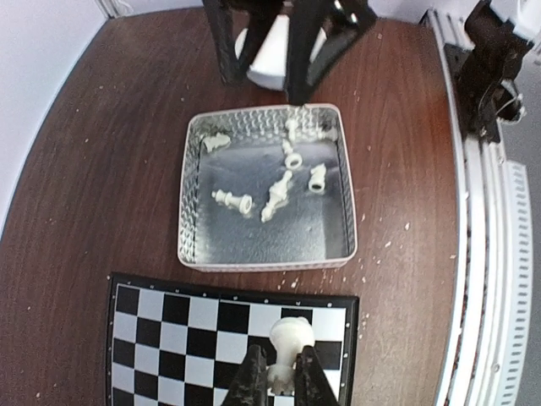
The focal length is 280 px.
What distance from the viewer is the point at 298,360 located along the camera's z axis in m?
0.081

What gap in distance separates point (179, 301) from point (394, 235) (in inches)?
9.64

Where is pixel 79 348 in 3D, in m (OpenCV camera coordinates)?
(-0.261, 0.180, 0.282)

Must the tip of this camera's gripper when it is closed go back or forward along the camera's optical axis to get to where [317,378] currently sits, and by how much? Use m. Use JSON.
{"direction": "back", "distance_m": 0.023}

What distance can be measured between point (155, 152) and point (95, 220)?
125mm

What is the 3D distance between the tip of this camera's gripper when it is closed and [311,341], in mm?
14

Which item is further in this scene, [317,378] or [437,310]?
[437,310]

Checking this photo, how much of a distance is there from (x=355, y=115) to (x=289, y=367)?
0.331 meters

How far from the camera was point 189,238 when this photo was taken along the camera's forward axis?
0.300m

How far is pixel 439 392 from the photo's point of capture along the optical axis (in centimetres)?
24.2

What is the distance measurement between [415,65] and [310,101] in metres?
0.191

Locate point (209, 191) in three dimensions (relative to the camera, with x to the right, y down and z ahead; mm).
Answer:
(-81, -23, 327)

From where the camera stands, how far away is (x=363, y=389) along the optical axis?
9.99 inches

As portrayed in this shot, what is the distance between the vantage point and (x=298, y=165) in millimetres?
322

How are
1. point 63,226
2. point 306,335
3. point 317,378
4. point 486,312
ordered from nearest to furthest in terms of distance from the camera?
point 317,378 < point 306,335 < point 486,312 < point 63,226

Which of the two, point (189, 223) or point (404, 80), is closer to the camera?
point (189, 223)

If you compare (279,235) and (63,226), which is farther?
(63,226)

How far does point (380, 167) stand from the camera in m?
0.324

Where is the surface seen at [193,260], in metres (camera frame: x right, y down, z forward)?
(-0.093, 0.054, 0.301)

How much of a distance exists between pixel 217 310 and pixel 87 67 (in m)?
0.528

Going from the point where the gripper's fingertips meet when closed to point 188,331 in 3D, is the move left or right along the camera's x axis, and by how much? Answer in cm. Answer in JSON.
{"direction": "left", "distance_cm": 9.4}

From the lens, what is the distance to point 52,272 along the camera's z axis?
1.032ft

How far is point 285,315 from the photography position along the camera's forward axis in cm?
26.8

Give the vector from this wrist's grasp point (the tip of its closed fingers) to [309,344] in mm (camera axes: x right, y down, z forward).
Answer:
(11, -3, 6)

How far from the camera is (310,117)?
0.317 metres

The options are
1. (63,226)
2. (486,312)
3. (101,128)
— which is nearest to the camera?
(486,312)

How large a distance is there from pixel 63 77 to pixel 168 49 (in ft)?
0.870
